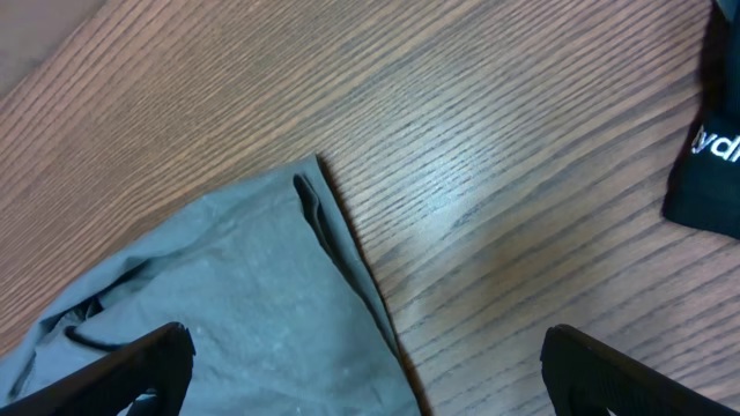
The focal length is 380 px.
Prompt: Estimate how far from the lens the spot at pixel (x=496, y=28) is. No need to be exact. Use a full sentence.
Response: The camera is separated from the spot at pixel (x=496, y=28) by 8 inches.

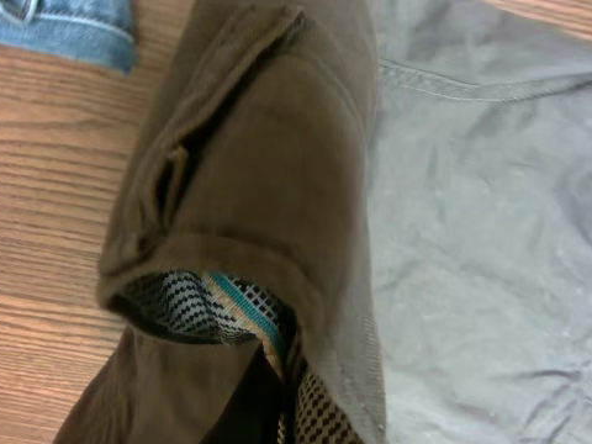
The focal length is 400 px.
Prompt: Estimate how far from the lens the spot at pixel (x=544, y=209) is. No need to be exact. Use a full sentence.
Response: The camera is separated from the spot at pixel (x=544, y=209) by 10 inches.

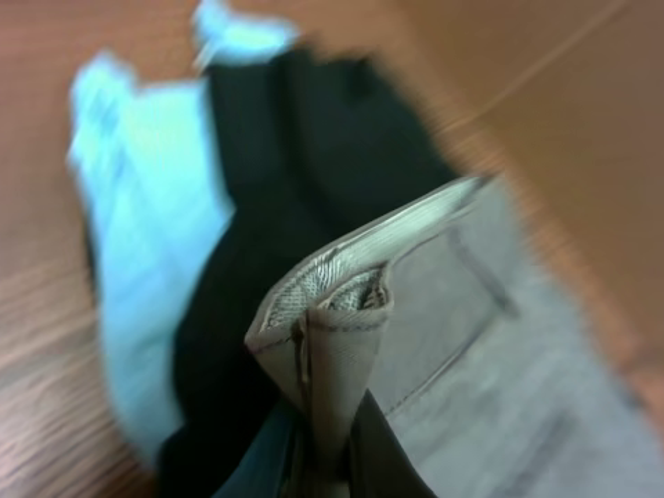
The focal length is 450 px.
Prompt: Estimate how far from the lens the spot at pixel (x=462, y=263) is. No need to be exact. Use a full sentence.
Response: The camera is separated from the spot at pixel (x=462, y=263) by 8 inches.

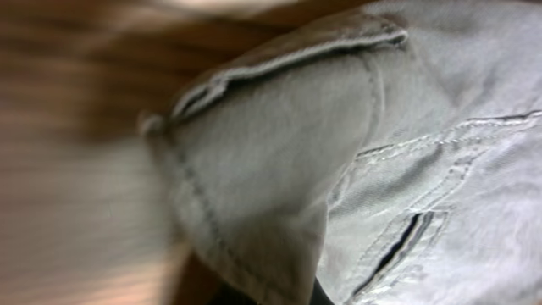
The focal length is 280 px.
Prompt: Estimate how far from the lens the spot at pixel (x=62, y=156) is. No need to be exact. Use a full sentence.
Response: The camera is separated from the spot at pixel (x=62, y=156) by 3 inches.

